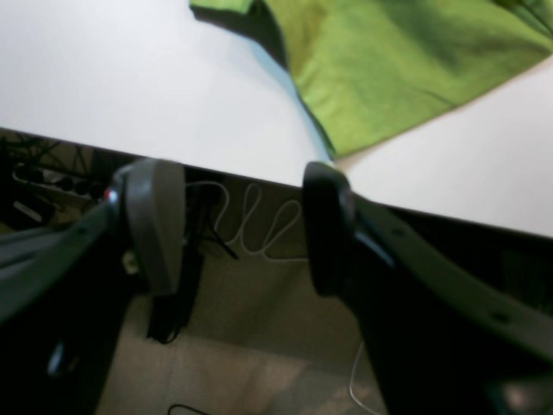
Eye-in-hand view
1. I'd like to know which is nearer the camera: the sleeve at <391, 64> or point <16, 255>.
The sleeve at <391, 64>.
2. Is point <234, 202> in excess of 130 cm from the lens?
No.
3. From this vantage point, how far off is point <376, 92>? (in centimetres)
16.6 cm.
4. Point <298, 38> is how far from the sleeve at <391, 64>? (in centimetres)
5.0 cm.
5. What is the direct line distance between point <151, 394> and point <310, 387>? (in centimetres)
53.7 cm.
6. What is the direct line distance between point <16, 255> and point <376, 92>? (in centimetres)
24.4 cm.
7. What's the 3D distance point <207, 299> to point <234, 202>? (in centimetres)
33.6 cm.
